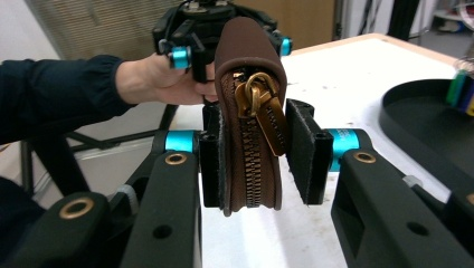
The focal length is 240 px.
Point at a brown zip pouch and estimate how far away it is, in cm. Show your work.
Position in the image: (250, 76)
Endpoints: (222, 116), (282, 114)
Size in pixels = sqrt((282 - 222)^2 + (116 - 114)^2) = 60 px
Real size: about 2.5 cm
Distance from the camera = focal length * real size / size in pixels = 240 * 2.5 / 60 = 10.0 cm
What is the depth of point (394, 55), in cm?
51.1
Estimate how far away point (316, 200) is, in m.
0.091
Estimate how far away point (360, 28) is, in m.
1.208
